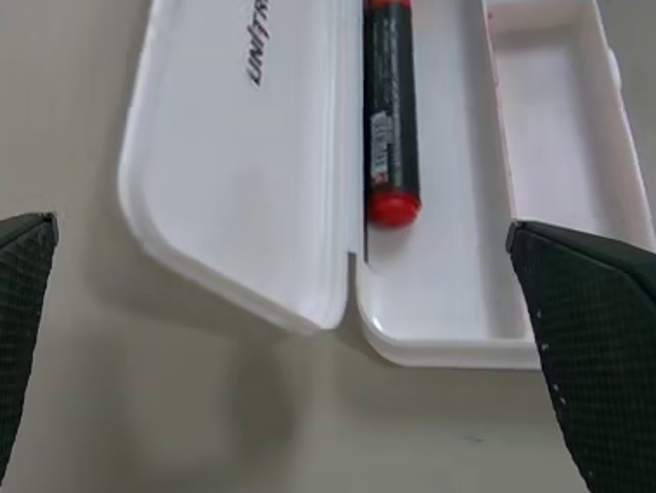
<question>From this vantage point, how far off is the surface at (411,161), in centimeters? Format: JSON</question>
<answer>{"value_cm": 23.8}</answer>
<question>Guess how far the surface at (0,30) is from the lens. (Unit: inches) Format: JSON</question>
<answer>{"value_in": 13.4}</answer>
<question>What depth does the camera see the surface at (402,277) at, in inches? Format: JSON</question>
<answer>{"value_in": 9.2}</answer>
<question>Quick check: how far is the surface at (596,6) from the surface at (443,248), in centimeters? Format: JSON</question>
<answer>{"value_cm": 10.8}</answer>
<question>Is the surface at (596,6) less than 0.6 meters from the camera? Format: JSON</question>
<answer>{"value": true}</answer>
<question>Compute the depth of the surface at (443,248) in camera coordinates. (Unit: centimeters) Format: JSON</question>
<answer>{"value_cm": 23.5}</answer>
